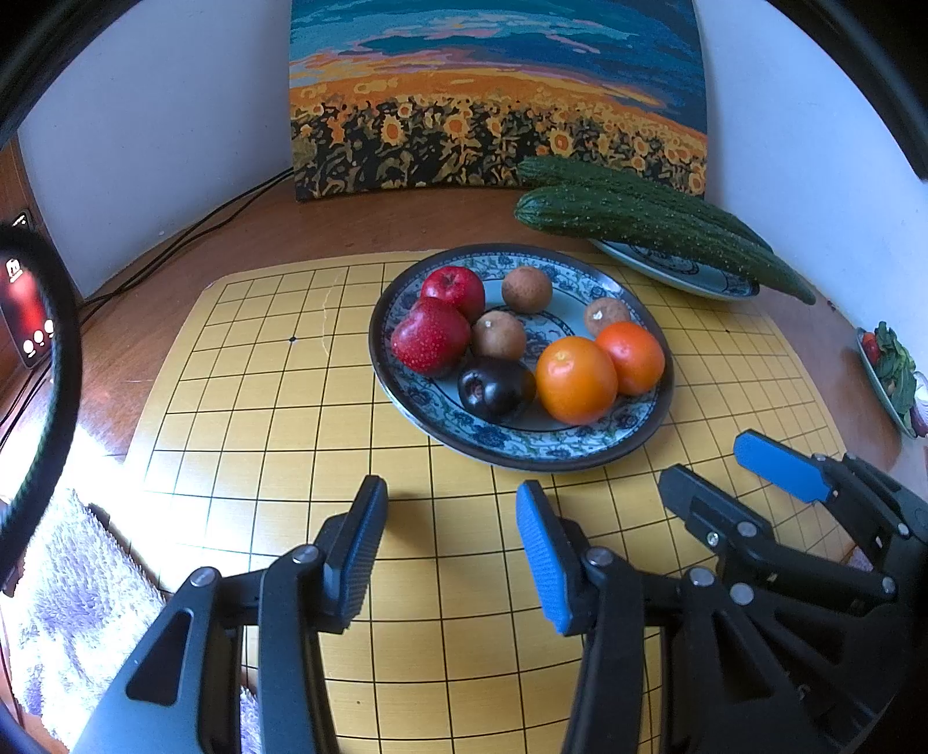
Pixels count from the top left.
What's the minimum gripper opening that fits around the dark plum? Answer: about 2.8 centimetres
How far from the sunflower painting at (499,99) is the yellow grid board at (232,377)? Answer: about 34.3 centimetres
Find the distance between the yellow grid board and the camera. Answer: about 16.0 centimetres
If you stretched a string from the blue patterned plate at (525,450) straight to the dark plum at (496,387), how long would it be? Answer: about 2.7 centimetres
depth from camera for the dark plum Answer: about 12.4 centimetres
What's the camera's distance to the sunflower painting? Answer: about 25.9 centimetres
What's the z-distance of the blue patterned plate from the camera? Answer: about 12.9 centimetres
